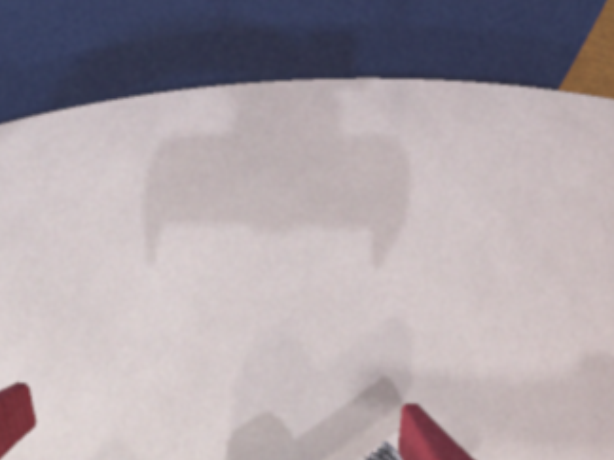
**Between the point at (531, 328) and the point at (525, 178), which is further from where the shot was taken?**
the point at (525, 178)

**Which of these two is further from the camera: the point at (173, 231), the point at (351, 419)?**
the point at (173, 231)

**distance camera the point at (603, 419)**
174 mm

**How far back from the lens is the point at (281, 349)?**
198 mm

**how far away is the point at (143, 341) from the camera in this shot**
200 mm

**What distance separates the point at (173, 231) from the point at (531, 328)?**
201 mm

